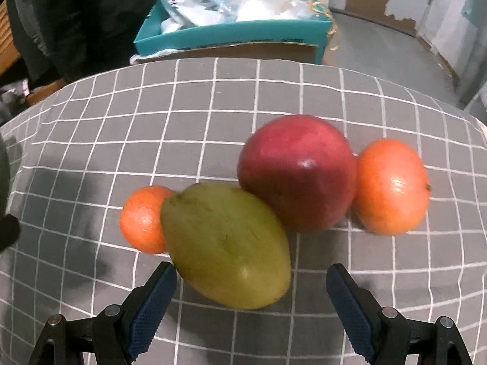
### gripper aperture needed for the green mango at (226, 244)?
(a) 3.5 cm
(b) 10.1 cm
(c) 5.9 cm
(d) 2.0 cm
(c)

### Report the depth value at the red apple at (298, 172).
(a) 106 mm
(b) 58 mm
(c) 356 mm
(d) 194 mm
(a)

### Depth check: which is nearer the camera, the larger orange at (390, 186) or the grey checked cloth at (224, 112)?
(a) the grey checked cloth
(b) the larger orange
(b)

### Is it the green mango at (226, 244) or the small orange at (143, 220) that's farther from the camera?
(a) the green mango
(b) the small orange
(b)

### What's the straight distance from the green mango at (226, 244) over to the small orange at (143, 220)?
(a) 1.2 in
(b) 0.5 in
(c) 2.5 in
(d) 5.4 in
(c)

